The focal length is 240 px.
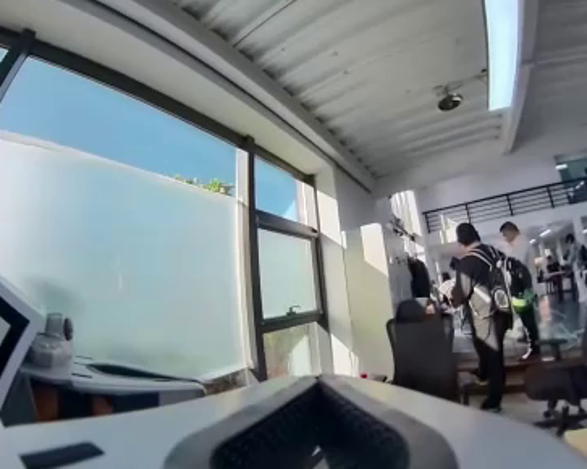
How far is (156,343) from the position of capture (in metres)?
1.177

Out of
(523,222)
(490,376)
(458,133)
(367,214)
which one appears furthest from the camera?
(523,222)

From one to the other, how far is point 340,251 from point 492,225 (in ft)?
17.530

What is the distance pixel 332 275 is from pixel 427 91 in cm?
190.8

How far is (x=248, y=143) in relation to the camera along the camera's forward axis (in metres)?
1.935

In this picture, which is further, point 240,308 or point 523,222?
point 523,222

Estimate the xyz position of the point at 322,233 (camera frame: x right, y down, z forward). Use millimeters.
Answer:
(294, -9, 2465)

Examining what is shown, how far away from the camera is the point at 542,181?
13.866 ft

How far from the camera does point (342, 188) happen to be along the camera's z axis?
260.1cm

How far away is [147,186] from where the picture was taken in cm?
133.7

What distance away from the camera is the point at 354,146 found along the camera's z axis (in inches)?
103.51

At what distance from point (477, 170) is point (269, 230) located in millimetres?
2616

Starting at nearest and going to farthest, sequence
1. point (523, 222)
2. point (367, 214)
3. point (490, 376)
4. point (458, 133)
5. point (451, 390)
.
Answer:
point (451, 390), point (490, 376), point (458, 133), point (367, 214), point (523, 222)

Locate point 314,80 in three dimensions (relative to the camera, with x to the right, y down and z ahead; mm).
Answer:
(141, -1211, 1756)

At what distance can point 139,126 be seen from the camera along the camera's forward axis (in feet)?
4.429

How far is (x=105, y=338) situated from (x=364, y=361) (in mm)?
1931

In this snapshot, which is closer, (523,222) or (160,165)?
(160,165)

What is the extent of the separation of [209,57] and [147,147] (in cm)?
66.4

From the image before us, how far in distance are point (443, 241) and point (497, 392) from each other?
16.796ft

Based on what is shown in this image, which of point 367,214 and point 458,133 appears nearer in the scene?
point 458,133

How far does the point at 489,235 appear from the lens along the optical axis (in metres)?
5.058

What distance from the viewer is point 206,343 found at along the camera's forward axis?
4.593ft

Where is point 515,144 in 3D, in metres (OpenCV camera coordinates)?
(2.588, -1.140, 2.165)
